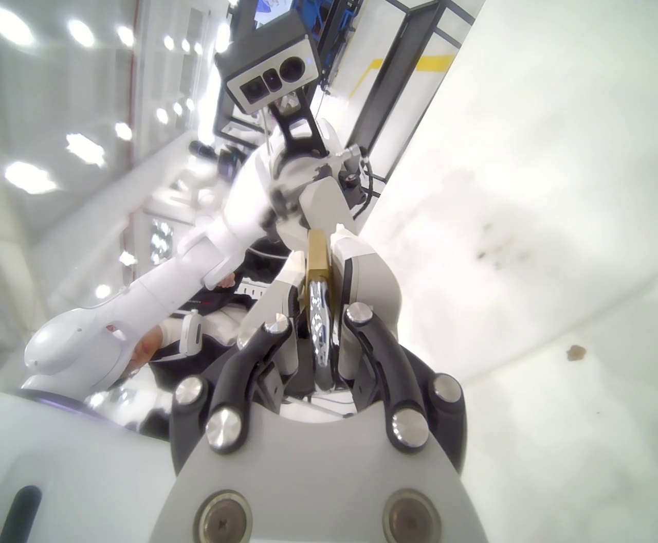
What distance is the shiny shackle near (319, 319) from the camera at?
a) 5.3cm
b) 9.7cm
b

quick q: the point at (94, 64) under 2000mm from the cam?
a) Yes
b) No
b

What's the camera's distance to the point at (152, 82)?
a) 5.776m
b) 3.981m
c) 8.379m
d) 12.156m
b

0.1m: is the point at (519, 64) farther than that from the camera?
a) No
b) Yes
b

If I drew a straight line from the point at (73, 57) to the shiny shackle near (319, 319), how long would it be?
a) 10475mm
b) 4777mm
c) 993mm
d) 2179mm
b

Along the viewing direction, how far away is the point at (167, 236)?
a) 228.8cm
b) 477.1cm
b

